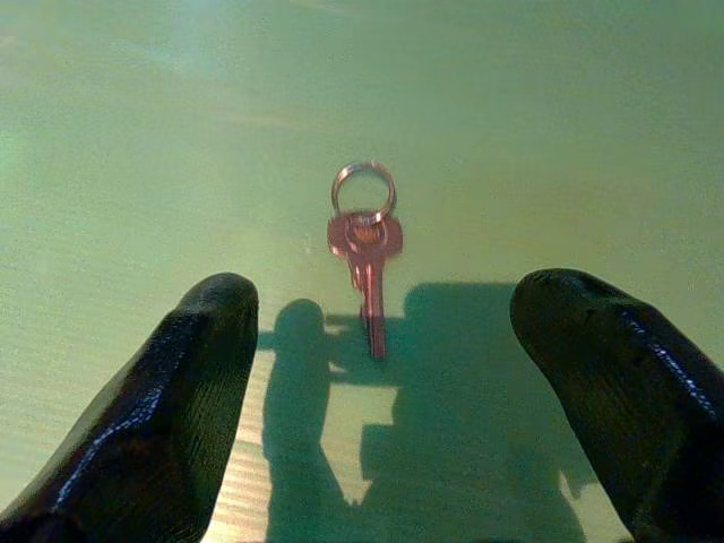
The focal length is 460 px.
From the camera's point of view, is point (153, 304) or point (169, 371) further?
point (153, 304)

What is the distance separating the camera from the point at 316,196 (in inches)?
5.66

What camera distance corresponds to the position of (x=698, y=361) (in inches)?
2.53

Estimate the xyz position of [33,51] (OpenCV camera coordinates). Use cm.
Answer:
(-11.4, -7.5, 15.9)

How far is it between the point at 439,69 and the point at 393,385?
12.0 cm

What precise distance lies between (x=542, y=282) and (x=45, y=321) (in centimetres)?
12.6

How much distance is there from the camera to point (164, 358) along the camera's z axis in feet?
0.216

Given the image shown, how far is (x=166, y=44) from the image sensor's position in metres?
0.166

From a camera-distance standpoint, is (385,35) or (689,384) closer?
(689,384)

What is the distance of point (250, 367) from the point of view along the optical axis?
9.4 centimetres

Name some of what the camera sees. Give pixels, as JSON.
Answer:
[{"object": "round split ring", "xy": [393, 190]}]

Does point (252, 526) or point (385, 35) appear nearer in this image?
point (252, 526)

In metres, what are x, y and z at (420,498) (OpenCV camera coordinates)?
(0.015, 0.057, 0.111)

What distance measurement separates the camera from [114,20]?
6.61 inches

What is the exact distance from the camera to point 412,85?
0.168 metres

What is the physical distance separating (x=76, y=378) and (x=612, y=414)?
122mm

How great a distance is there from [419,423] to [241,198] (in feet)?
0.277

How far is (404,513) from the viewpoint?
0.359 feet
